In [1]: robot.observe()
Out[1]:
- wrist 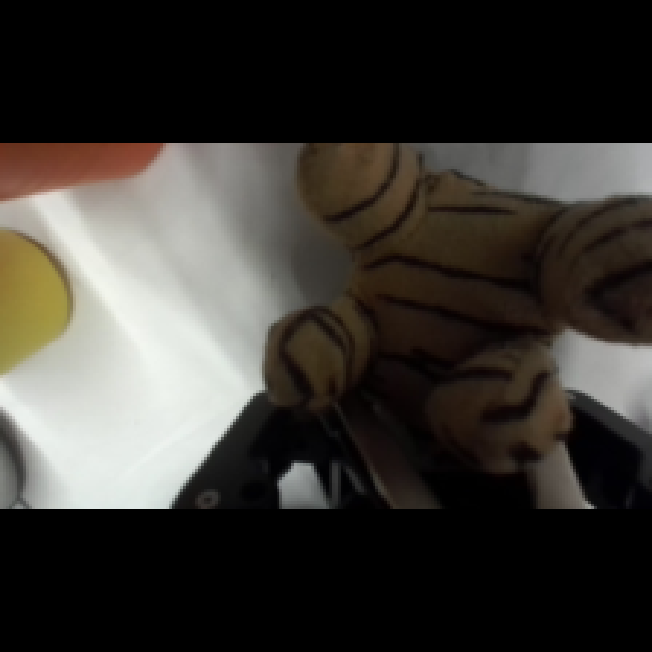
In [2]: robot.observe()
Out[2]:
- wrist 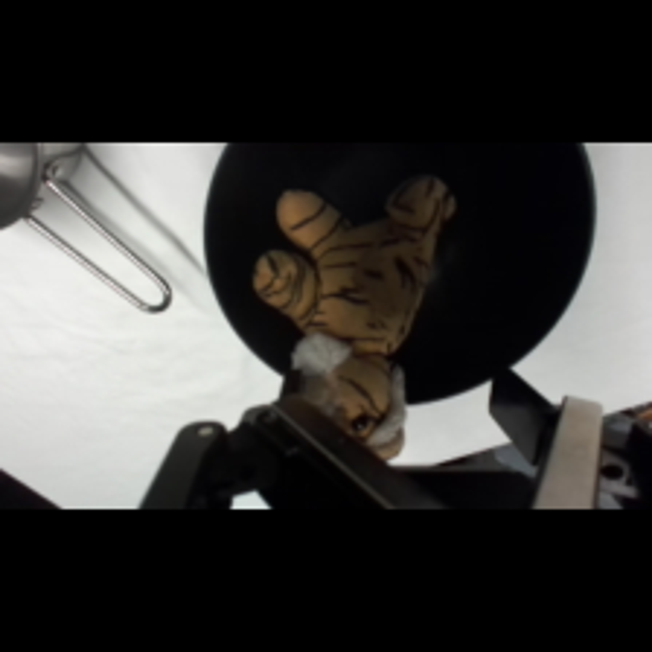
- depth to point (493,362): 0.20 m.
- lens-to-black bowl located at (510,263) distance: 0.19 m.
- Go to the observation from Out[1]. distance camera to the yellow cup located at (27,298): 0.14 m.
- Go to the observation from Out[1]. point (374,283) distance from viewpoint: 0.10 m.
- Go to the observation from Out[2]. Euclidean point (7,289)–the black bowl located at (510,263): 0.36 m.
